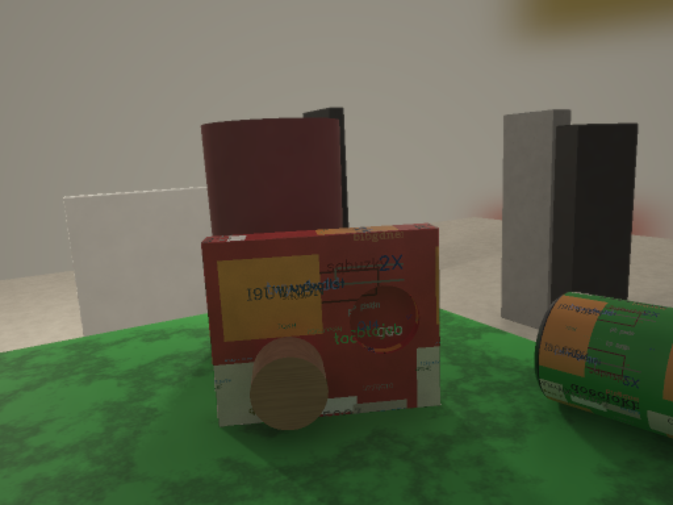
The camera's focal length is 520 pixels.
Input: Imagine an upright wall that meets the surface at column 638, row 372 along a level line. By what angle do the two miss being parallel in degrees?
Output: 14°
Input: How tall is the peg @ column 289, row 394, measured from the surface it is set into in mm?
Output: 34 millimetres
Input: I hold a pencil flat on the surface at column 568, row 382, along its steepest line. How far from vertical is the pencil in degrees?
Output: 13°
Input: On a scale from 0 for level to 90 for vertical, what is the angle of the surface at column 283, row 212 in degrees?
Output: 89°
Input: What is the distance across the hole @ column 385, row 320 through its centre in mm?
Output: 46 millimetres
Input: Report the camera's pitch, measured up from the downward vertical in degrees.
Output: 79°
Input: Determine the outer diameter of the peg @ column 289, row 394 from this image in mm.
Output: 46 millimetres
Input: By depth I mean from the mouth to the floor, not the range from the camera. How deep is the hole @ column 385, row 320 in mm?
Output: 9 millimetres
